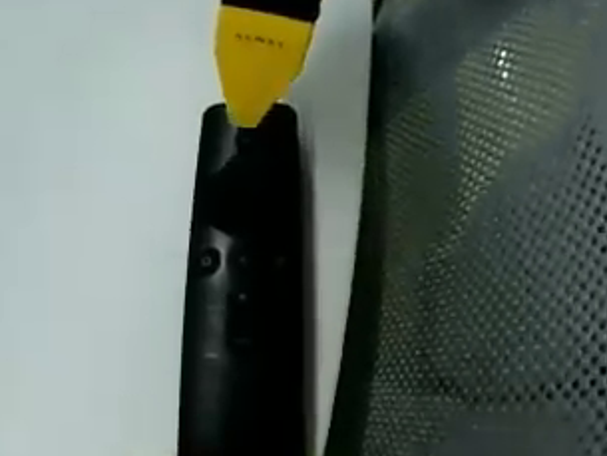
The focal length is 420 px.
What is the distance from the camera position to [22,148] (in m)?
0.163

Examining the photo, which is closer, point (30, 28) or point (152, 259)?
point (152, 259)

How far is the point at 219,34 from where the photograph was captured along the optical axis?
4.20 inches

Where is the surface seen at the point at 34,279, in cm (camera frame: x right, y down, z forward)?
(-10.3, 1.9, 13.8)

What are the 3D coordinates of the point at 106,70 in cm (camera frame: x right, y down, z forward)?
(-9.6, -8.1, 18.5)

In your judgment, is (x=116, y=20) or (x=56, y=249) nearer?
(x=56, y=249)

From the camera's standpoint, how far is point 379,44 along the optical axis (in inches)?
8.44

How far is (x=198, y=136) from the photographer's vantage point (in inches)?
6.69

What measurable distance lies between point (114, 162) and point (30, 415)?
107mm

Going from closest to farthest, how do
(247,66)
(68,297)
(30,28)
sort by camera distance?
(247,66)
(68,297)
(30,28)

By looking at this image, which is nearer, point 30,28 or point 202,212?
point 202,212

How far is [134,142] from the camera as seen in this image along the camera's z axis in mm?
167

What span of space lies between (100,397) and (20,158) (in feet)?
0.381

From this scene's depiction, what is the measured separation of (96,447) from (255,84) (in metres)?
0.128

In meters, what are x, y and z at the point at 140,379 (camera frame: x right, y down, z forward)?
(-0.054, 0.051, 0.127)

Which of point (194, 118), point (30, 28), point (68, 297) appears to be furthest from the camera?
point (30, 28)

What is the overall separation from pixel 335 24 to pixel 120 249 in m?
0.157

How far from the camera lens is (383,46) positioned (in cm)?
21.0

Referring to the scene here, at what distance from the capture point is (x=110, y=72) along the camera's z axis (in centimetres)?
18.5

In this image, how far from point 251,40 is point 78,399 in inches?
5.05

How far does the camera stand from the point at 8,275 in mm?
137

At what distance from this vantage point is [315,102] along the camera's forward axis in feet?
0.593
